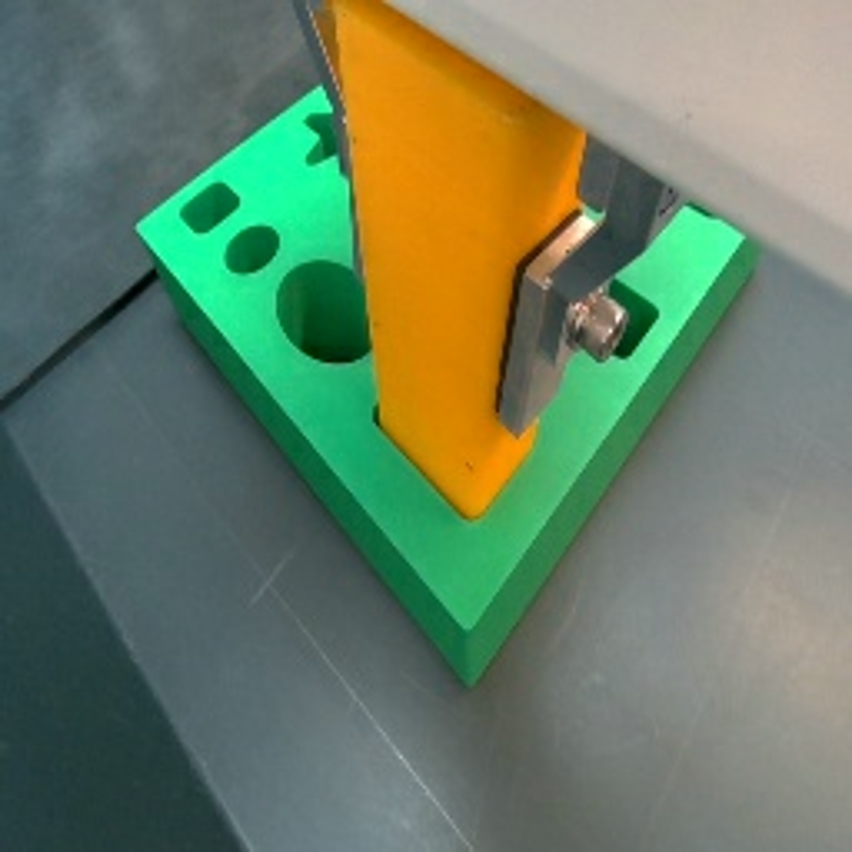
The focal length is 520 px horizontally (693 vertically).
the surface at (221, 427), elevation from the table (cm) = 0.0
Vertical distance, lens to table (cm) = 20.1
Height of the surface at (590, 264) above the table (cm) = 12.7
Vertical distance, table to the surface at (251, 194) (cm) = 5.0
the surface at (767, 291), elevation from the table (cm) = 0.0
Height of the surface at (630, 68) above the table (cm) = 16.7
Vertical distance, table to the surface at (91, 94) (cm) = 6.3
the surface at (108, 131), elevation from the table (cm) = 5.1
